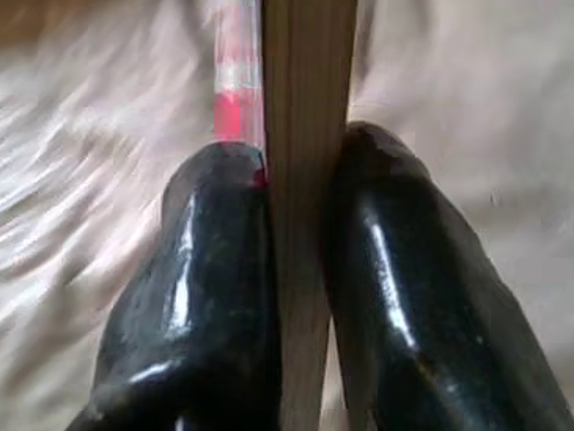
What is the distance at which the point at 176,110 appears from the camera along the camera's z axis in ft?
1.51

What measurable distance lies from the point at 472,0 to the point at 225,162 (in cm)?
35.7

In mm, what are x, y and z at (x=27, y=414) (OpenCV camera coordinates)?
(-156, 119, 385)

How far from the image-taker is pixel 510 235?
29.3 centimetres

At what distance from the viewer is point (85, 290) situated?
16.25 inches

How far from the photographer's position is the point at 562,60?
0.33 m

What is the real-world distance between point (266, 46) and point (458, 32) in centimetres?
33.8

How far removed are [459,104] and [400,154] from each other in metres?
0.29

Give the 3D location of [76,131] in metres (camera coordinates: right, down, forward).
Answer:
(-0.171, -0.068, 0.506)

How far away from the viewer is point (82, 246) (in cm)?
43.5

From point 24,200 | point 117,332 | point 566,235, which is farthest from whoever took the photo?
point 24,200

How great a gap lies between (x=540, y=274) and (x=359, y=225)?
227 millimetres

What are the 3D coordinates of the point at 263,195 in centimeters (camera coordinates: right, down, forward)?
(-0.3, -0.2, 7.5)

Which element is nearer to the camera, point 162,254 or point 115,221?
point 162,254

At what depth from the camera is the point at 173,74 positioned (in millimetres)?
485

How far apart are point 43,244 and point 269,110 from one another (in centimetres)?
41.6

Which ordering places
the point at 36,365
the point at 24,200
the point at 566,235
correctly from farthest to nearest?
the point at 24,200
the point at 36,365
the point at 566,235

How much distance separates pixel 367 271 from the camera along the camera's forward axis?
0.228 feet

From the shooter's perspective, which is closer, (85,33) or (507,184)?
(507,184)

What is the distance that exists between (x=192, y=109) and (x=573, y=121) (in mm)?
258

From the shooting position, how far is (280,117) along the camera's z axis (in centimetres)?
8.0

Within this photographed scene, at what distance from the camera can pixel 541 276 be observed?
276 millimetres

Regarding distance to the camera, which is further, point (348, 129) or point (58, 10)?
point (58, 10)
